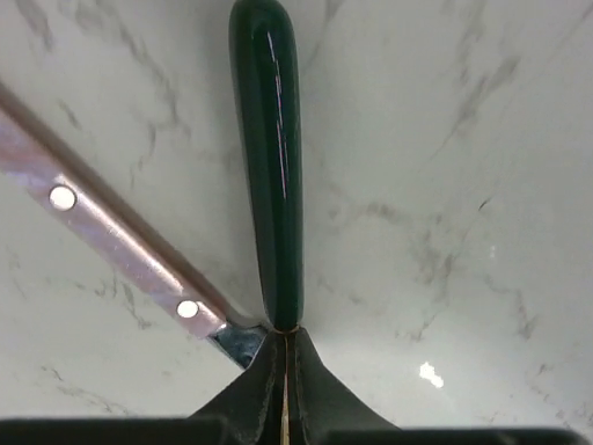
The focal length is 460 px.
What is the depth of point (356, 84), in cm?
9.3
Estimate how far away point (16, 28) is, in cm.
9.6
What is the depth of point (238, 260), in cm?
13.2
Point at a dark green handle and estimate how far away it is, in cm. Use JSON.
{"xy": [261, 34], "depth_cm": 8.4}
